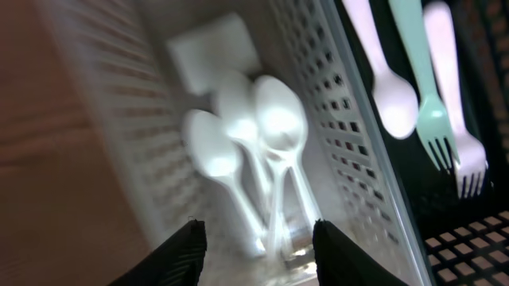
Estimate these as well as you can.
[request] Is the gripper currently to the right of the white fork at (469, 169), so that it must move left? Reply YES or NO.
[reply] NO
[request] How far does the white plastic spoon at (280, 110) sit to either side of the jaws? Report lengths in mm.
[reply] 18 mm right
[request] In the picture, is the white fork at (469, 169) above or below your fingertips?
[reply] above
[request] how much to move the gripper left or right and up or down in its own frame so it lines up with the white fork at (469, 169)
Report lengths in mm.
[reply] 173 mm right and 38 mm down
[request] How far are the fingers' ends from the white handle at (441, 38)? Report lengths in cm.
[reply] 20.6 cm
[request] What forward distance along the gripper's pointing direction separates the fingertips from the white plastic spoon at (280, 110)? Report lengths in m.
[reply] 0.111 m
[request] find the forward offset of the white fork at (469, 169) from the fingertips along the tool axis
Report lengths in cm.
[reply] 10.6 cm
